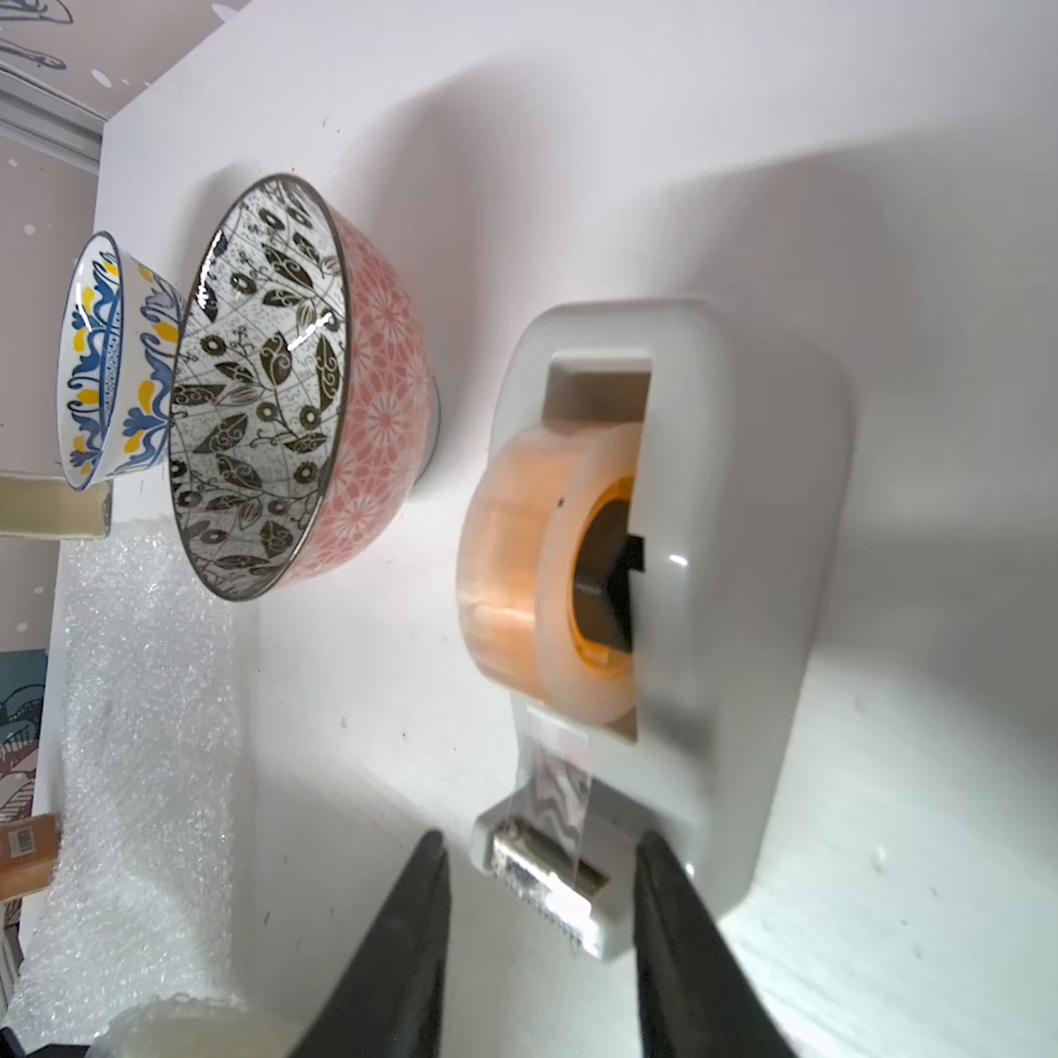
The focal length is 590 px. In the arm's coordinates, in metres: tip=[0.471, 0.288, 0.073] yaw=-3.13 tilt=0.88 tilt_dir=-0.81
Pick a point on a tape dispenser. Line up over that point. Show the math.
Tape dispenser: pixel (732, 550)
Where the gripper would land: (634, 816)
Gap right in the picture ≈ 0.028 m
Gap up in the picture ≈ 0.047 m
Picture right, in the arm's axes = (cos(yaw), sin(yaw)) = (cos(-3.13), sin(-3.13)) = (-1.000, -0.012)
Picture up, in the arm's axes = (-sin(yaw), cos(yaw)) = (0.012, -1.000)
Move = gap right · picture right + gap up · picture up = 0.028 · (-1.000, -0.012) + 0.047 · (0.012, -1.000) = (-0.027, -0.047) m
New position = tip + move = (0.471, 0.288) + (-0.027, -0.047) = (0.444, 0.241) m
Length of the move = √((-0.027)² + (-0.047)²) = 0.054 m
Lined up before the move (within 0.02 m)? 0.054 ≥ 0.02, so no
